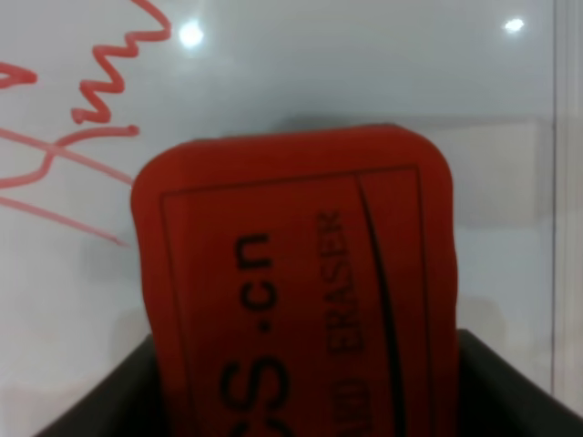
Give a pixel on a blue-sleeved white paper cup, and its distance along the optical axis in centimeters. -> Not in the image.
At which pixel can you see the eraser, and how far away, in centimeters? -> x=301, y=273, 8.9 centimetres
